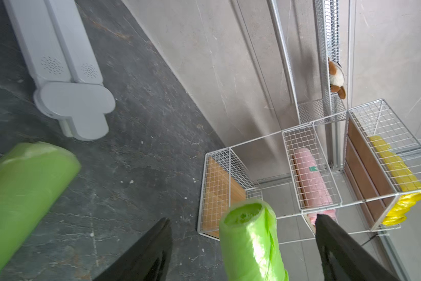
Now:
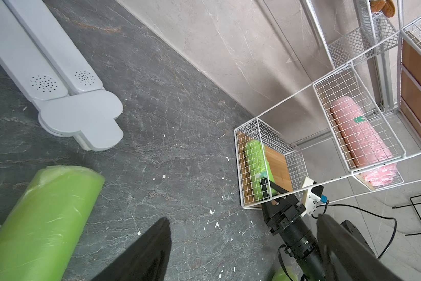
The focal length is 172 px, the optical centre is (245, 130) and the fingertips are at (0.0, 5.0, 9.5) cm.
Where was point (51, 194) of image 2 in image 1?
[31, 169]
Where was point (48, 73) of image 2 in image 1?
[58, 58]
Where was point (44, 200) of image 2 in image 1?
[23, 173]
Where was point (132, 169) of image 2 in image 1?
[103, 166]
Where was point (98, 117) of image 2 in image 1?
[90, 109]
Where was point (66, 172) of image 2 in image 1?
[53, 152]
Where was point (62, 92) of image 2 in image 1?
[65, 77]
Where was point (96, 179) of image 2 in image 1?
[74, 166]
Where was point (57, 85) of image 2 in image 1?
[63, 70]
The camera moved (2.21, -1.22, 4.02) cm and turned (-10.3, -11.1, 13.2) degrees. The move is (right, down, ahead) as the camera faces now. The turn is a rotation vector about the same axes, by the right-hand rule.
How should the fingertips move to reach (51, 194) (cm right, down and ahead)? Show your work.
In image 1: (31, 169)
Lens distortion: small
With the camera's turn undone = (31, 169) rotated by (10.3, 11.1, -13.2) degrees = (114, 168)
Disparity in x = 114 - 51 = 63 px
Pixels from centre = 114 - 245 = -131 px
Depth = (focal length * move right - pixels from centre * move ahead) / disparity = (172 * 2.21 - (-131) * 4.02) / 63 = (380.12 - (-526.62)) / 63 = 906.74 / 63 = 14.4 cm
Right of the camera ≈ -16.3 cm
Down from the camera ≈ 5.0 cm
From the fingertips = (right, down, depth) - fingertips = (-16.3, 5.0, 14.4) - (0.0, 5.0, 9.5) = (-16.3, 0.0, 4.9) cm
Between the fingers? no
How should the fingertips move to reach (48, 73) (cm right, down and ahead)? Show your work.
In image 1: (58, 58)
Lens distortion: small
With the camera's turn undone = (58, 58) rotated by (10.3, 11.1, -13.2) degrees = (97, 73)
Disparity in x = 97 - 48 = 49 px
Pixels from centre = 97 - 245 = -148 px
Depth = (focal length * move right - pixels from centre * move ahead) / disparity = (172 * 2.21 - (-148) * 4.02) / 49 = (380.12 - (-594.96)) / 49 = 975.08 / 49 = 19.9 cm
Right of the camera ≈ -22.9 cm
Down from the camera ≈ -6.2 cm
From the fingertips = (right, down, depth) - fingertips = (-22.9, -6.2, 19.9) - (0.0, 5.0, 9.5) = (-22.9, -11.2, 10.4) cm
Between the fingers? no
